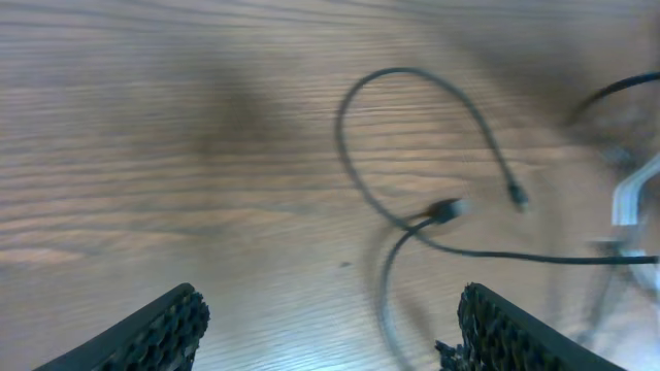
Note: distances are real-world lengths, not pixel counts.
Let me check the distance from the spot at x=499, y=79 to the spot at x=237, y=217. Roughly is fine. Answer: approx. 33 centimeters
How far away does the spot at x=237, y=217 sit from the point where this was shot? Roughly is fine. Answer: approx. 28 centimeters
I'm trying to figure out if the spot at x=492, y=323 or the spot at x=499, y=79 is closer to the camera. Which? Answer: the spot at x=492, y=323
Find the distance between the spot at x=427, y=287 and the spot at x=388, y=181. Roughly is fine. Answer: approx. 10 centimeters
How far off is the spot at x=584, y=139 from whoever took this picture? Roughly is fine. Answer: approx. 39 centimeters
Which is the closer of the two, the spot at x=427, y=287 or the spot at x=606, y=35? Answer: the spot at x=427, y=287
